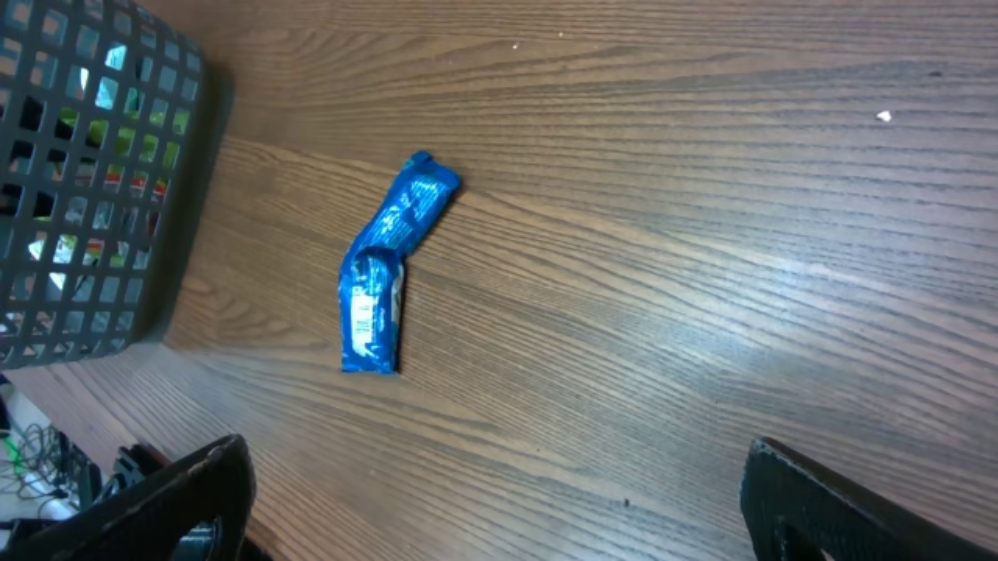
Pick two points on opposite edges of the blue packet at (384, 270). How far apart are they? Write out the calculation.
True span ≈ 19.3 cm
Edge pixels: (349, 372), (425, 152)
Span in pixels = √((425 − 349)² + (372 − 152)²) = 233 px
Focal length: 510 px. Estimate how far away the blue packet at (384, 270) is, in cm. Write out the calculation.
Distance = focal length × true span ÷ span in pixels = 510 × 19.3 ÷ 233 = 42.2 cm
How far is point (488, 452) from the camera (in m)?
0.368
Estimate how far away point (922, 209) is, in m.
0.264
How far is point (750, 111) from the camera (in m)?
0.310
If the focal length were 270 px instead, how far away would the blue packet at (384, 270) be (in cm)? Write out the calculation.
Distance = focal length × true span ÷ span in pixels = 270 × 19.3 ÷ 233 = 22.4 cm
